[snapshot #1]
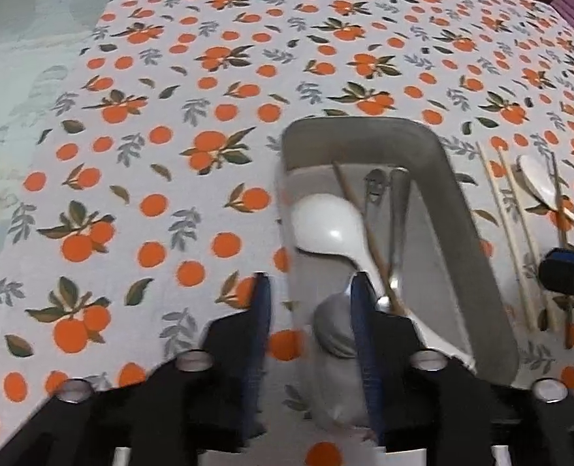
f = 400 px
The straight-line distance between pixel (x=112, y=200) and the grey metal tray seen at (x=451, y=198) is 25.6 cm.
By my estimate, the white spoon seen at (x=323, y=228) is 27.1 cm from the camera.
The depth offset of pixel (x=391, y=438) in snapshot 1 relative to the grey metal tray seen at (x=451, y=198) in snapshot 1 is -19.9 cm.
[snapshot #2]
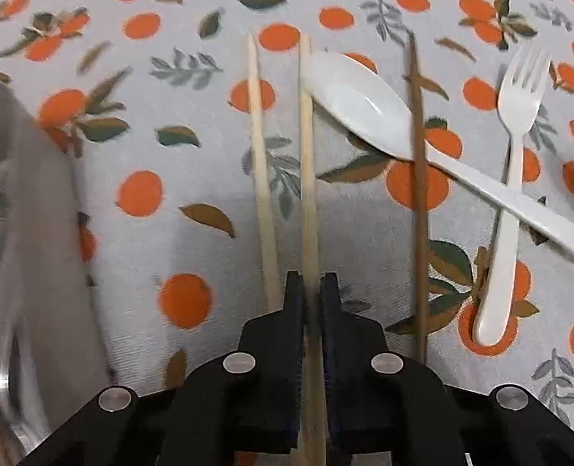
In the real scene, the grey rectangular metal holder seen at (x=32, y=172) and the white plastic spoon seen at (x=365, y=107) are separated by 13.6 cm, point to point.
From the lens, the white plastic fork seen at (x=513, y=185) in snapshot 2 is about 16.0 cm away.
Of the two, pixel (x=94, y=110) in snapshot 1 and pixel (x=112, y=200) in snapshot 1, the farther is pixel (x=94, y=110) in snapshot 1.
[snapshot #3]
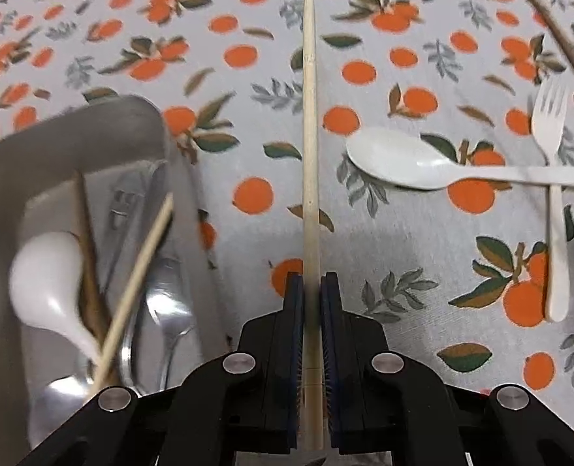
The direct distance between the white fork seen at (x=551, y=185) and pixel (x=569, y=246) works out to 3.8 cm.
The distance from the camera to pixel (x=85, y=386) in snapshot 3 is 17.2 cm.
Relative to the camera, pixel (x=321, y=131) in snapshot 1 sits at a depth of 29.2 cm.
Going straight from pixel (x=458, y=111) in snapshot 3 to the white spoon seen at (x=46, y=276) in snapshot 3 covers 24.8 cm.
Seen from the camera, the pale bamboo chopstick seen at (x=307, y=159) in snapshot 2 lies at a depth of 16.7 cm.
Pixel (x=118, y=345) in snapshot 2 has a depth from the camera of 14.2 cm.
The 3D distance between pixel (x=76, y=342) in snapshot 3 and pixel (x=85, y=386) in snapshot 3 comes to 2.4 cm.
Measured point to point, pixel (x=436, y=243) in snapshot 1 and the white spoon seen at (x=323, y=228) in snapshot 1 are 9.4 cm apart.
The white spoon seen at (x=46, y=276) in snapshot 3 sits 17.3 cm from the camera.
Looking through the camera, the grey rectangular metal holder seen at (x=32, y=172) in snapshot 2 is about 11.8 cm away.
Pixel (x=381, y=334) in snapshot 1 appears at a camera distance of 9.8 cm.
